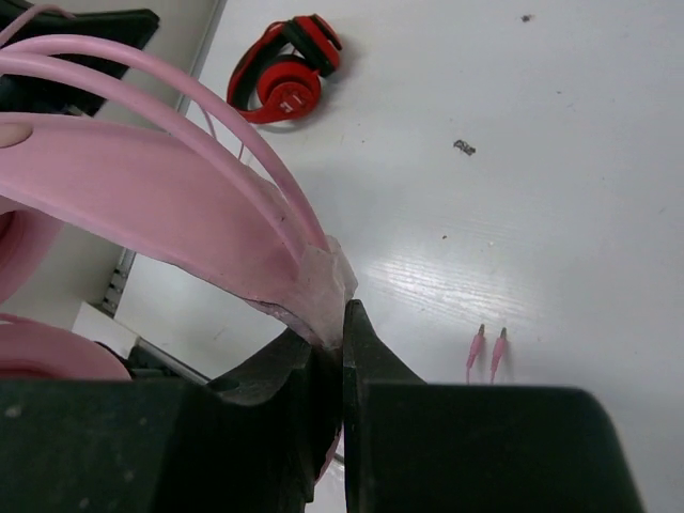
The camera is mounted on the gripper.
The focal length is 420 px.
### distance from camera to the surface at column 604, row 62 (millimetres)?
Close to 434 mm.

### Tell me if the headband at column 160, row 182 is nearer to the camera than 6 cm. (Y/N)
N

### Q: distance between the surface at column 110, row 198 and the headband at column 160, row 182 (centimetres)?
approx 1.3 cm

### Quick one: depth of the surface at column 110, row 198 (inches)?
The depth is 3.9 in.

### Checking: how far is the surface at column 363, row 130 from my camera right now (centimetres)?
Estimated at 56.8 cm.

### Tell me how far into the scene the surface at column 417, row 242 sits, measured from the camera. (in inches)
Roughly 19.4 in from the viewpoint.

